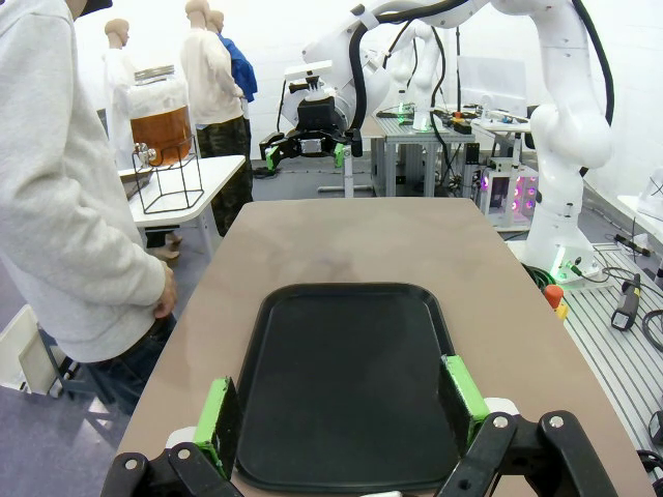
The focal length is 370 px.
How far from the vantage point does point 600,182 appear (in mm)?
2975

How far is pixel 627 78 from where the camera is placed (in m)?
2.19

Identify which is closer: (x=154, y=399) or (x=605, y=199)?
(x=154, y=399)

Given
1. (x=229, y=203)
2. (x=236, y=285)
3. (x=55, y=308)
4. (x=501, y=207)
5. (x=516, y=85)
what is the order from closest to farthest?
(x=55, y=308) → (x=236, y=285) → (x=516, y=85) → (x=229, y=203) → (x=501, y=207)

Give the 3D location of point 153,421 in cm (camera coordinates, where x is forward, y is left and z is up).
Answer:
(37.8, 21.7, -18.2)

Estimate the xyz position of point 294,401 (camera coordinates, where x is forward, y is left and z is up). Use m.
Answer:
(0.412, 0.051, -0.155)

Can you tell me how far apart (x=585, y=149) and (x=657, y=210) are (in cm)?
63.7

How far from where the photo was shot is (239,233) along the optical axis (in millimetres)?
784

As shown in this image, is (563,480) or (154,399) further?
(154,399)

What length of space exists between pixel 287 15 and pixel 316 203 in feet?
11.45

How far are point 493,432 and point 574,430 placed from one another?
0.03 meters

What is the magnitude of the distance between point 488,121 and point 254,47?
2.62 metres

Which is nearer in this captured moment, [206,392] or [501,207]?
[206,392]

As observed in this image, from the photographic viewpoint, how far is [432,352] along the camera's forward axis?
474mm

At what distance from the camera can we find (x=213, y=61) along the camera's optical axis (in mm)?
1833

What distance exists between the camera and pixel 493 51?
3.50 m

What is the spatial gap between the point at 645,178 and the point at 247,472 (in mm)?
3408

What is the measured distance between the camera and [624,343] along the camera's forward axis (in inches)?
24.27

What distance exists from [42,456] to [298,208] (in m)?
1.49

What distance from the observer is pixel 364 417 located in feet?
1.29

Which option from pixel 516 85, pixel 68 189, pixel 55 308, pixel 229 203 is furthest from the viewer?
pixel 229 203

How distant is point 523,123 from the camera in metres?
2.32

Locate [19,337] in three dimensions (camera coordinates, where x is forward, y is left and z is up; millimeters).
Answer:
(1210, 1423, -310)
